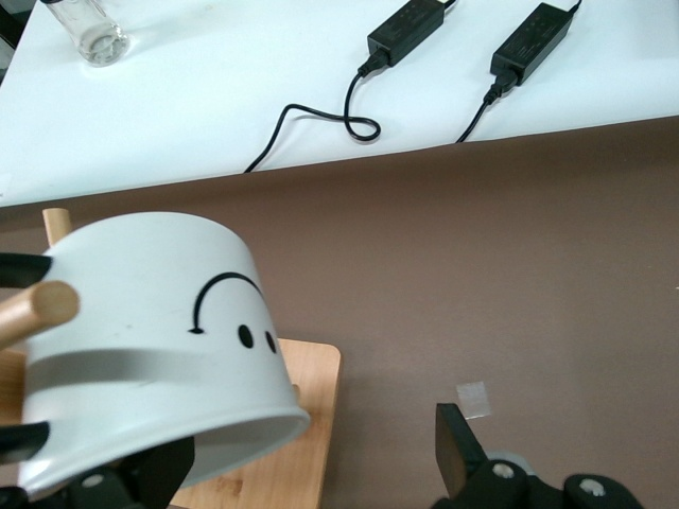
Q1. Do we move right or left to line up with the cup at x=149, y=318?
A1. left

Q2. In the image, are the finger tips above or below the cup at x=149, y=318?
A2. below

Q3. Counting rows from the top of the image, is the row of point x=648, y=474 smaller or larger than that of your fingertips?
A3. larger

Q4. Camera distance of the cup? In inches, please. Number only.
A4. 5.0

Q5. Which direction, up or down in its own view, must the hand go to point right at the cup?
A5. up

